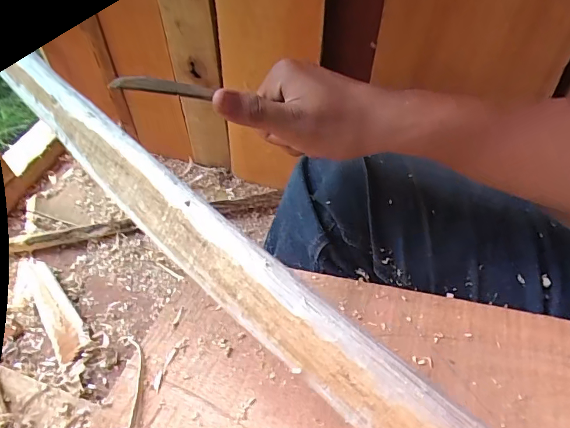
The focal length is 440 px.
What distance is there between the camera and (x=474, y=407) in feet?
0.843

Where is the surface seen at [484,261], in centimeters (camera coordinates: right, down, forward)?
(15.3, 3.6, 33.7)

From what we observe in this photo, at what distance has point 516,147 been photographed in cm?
26.6

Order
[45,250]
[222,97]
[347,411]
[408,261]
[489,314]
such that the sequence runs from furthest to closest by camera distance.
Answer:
[45,250]
[408,261]
[489,314]
[222,97]
[347,411]

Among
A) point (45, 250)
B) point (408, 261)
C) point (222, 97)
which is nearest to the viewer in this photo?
point (222, 97)

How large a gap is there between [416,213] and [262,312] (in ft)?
0.674

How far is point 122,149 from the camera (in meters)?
0.232

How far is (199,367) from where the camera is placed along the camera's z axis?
0.306 meters

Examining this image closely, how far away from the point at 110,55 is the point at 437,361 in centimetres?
49.3

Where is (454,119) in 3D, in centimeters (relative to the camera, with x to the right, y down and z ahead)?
(10.3, -5.7, 26.6)

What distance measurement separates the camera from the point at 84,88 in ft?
1.924

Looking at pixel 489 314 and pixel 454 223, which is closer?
pixel 489 314

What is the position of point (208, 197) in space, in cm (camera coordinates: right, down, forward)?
(-10.7, -2.2, 61.1)

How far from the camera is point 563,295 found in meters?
0.325

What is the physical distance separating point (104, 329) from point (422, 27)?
1.495 feet

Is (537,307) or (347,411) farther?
(537,307)

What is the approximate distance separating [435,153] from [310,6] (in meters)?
0.229

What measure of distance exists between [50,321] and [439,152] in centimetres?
44.8

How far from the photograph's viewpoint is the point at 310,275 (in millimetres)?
350

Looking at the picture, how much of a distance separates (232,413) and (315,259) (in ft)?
0.422

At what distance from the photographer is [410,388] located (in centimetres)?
16.3

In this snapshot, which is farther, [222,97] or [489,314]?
[489,314]

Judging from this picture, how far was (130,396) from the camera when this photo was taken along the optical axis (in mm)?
297
